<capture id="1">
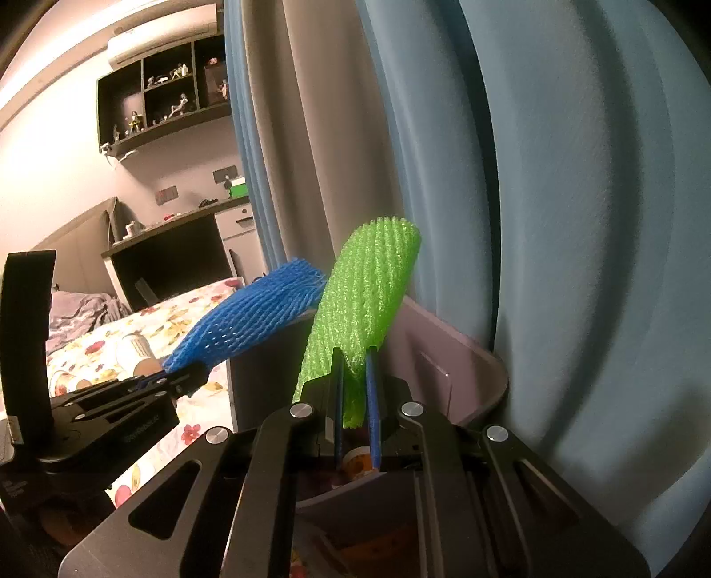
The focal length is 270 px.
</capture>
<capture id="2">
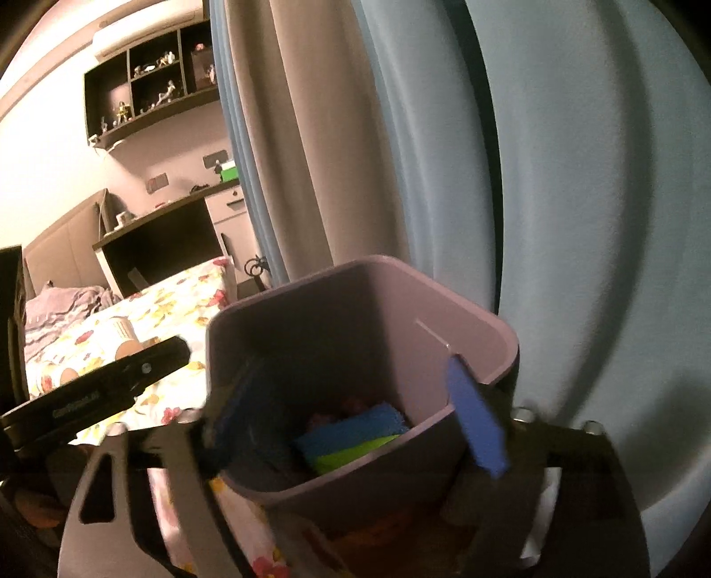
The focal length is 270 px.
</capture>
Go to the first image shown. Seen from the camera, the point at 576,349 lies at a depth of five inches.
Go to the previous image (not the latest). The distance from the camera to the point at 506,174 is six inches.
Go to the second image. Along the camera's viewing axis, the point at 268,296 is twelve inches out.
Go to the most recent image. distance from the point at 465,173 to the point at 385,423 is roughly fourteen inches
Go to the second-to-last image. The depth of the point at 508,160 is six inches.
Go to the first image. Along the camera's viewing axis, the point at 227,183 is sixty-seven inches out.
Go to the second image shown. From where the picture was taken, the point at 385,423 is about fifteen inches away.
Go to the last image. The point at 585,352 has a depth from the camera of five inches.
